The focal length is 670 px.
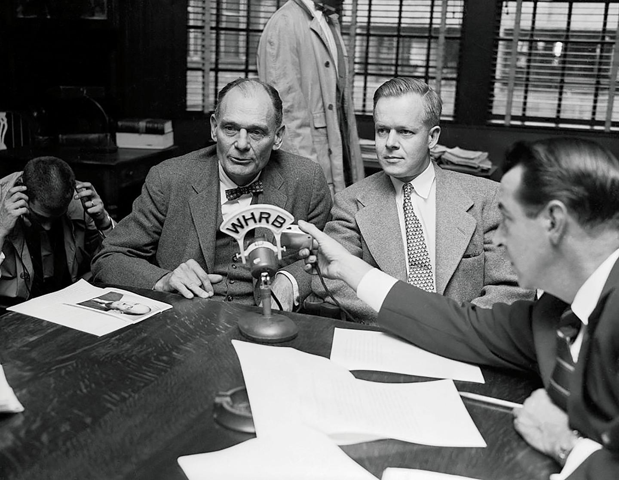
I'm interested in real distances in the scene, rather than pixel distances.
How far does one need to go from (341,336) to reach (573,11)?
162 inches

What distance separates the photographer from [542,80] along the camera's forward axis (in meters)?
4.82

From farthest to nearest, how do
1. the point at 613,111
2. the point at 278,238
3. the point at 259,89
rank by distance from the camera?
the point at 613,111, the point at 259,89, the point at 278,238

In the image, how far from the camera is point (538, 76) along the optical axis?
4.82 metres

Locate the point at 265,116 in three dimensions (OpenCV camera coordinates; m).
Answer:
(-0.14, -0.40, 2.16)

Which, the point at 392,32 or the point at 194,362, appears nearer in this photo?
the point at 194,362

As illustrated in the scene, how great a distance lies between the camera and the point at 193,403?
3.85 feet

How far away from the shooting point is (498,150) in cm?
489

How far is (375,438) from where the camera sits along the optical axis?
41.7 inches

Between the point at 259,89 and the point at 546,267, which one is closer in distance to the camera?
the point at 546,267

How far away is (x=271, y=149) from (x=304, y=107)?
0.81 metres

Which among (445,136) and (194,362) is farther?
(445,136)

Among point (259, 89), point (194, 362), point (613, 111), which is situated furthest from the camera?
point (613, 111)

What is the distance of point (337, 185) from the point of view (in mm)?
3197

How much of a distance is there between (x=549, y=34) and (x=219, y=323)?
409 centimetres

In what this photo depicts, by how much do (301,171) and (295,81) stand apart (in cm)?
81

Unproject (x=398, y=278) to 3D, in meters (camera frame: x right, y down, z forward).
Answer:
(0.27, 0.12, 2.03)

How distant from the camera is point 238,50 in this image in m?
5.15

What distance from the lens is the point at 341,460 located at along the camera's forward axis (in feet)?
3.18

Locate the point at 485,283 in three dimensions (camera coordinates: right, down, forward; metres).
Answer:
(0.54, 0.13, 2.04)

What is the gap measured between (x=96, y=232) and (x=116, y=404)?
1555mm

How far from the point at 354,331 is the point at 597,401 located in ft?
2.01

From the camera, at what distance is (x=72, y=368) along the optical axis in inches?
51.1
